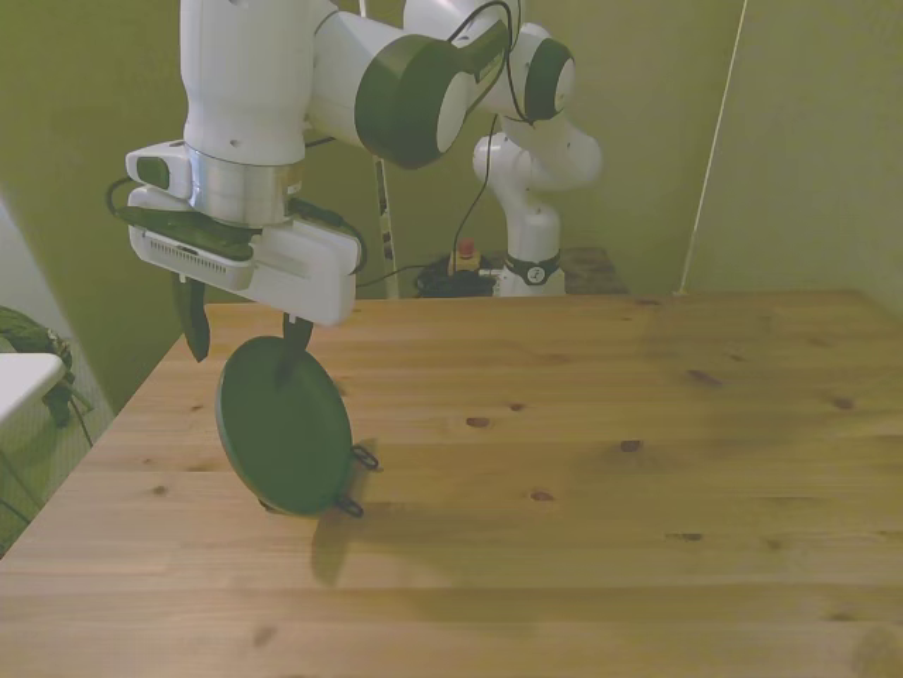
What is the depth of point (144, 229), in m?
0.462
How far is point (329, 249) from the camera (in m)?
0.424
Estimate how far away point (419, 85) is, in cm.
39.2
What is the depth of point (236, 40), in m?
0.342
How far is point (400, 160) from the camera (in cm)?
43.0
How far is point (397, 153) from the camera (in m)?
0.421
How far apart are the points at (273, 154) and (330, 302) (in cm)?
11.9
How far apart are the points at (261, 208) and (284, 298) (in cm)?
8.0
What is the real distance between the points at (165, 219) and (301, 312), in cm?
13.5
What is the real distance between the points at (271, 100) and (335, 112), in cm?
6.3
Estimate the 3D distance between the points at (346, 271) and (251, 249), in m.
0.079
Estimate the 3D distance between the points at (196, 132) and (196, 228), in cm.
9.3
